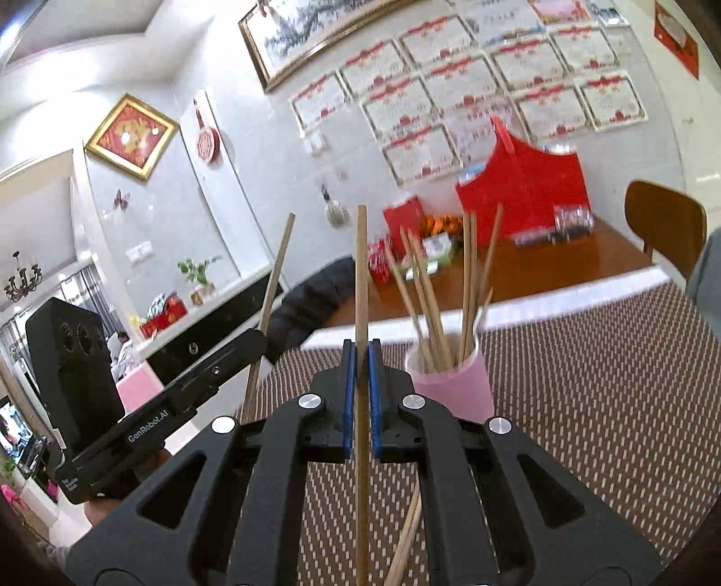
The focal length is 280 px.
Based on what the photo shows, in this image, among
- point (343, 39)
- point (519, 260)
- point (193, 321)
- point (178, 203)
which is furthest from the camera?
point (178, 203)

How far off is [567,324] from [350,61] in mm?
1151

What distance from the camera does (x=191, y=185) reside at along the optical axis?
4.754 feet

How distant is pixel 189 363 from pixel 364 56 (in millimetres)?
1480

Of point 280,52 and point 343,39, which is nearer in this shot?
point 343,39

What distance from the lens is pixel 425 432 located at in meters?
0.064

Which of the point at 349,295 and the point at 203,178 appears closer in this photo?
the point at 349,295

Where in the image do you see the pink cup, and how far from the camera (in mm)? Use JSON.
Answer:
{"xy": [451, 383], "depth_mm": 230}

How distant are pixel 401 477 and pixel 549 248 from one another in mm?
621

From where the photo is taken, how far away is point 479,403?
0.247m

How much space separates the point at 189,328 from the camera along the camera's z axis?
104.9 cm

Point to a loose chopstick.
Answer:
[408,537]

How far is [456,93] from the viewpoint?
2.579 ft

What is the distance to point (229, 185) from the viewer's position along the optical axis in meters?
1.402

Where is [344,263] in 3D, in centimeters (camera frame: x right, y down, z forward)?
(-6.1, -5.5, 102.5)

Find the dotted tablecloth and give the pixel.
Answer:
(609, 383)

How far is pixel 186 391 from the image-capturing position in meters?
0.110

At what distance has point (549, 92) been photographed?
627 millimetres

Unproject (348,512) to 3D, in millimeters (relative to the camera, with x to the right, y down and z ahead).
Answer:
(-15, 254, 221)

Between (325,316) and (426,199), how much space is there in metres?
0.578
